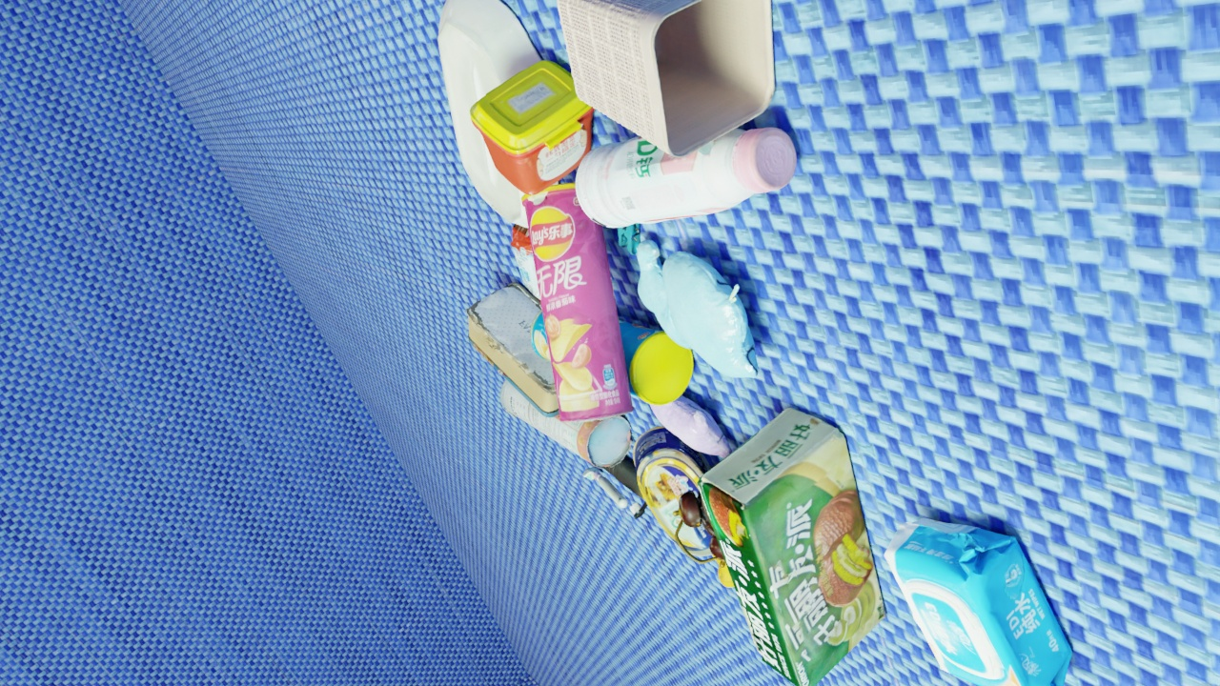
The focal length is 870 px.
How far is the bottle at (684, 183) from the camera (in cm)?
63.3
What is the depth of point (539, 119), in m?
0.702
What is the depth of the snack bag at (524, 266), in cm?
100.2
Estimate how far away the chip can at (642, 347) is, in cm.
90.8
